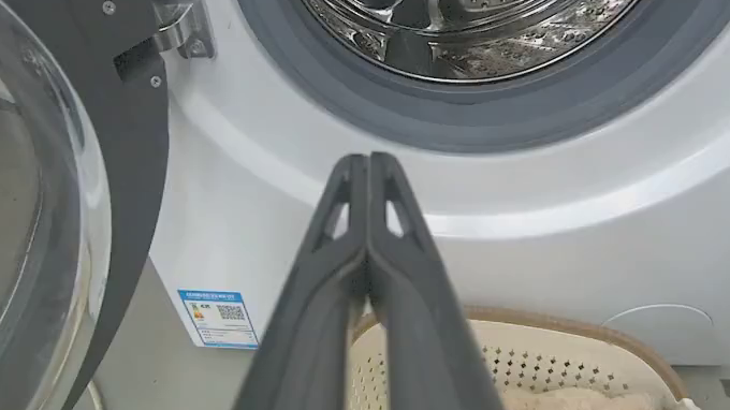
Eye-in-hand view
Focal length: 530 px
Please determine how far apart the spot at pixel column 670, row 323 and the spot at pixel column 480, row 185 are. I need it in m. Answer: 0.257 metres
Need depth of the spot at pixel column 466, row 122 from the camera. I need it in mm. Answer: 408 millimetres
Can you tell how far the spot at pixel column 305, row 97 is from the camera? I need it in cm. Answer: 39.9 centimetres
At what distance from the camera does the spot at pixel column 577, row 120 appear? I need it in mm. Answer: 385 millimetres
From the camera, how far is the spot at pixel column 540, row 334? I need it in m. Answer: 0.503 metres
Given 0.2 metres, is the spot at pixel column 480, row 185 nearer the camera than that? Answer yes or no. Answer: No
